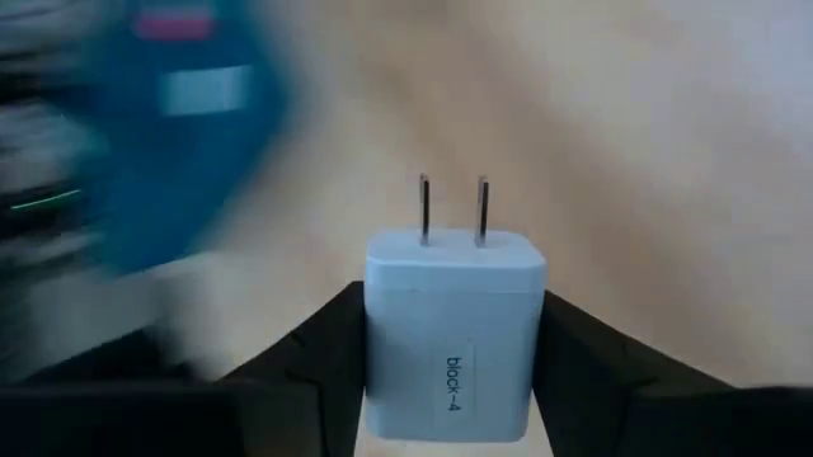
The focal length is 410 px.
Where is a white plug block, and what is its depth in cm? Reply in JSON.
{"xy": [454, 333], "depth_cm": 8.7}
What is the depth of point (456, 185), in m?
0.208
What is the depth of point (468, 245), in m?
0.094
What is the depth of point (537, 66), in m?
0.178
